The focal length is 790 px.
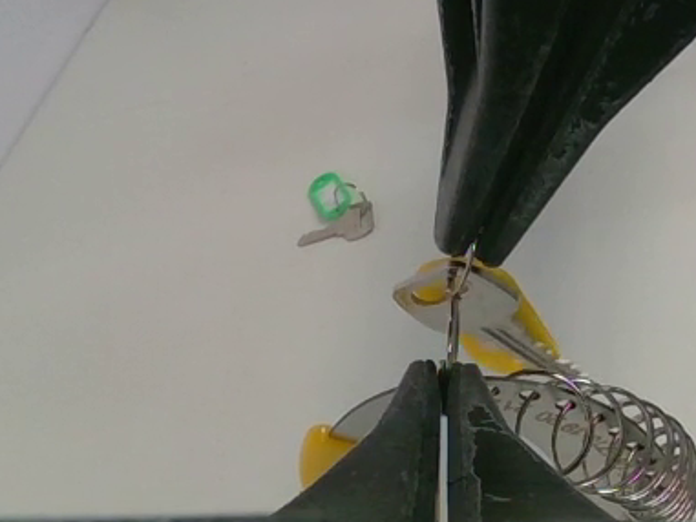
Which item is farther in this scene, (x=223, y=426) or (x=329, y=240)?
(x=329, y=240)

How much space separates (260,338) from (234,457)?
0.073 metres

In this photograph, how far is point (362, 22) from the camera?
620 millimetres

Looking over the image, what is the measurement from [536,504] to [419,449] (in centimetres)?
2.2

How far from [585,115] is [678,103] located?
337mm

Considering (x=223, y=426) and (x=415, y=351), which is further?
(x=223, y=426)

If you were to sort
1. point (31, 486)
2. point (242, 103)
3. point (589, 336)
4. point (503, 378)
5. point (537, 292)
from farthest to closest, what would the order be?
point (242, 103)
point (31, 486)
point (537, 292)
point (589, 336)
point (503, 378)

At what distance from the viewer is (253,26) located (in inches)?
27.52

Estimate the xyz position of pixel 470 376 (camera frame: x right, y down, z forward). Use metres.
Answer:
(0.021, 0.020, 0.133)

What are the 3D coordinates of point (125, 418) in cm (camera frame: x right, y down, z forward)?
(-12.7, 9.3, 47.6)

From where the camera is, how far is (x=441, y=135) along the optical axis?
0.492m

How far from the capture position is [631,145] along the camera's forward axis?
16.20 inches

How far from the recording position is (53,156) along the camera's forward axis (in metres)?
0.725

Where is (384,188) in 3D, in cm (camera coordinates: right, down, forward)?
(2.4, -4.4, 48.7)

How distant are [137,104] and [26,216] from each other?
0.131 metres

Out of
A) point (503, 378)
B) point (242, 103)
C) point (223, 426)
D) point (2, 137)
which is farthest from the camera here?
point (2, 137)

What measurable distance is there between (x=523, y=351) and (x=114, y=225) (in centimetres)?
50.3

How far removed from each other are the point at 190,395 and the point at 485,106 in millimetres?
374

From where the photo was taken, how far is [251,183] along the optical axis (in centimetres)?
55.8

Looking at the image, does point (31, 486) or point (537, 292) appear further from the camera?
point (31, 486)

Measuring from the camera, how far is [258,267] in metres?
0.500

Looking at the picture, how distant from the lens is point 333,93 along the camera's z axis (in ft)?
1.895

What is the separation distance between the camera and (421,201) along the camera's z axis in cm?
46.5
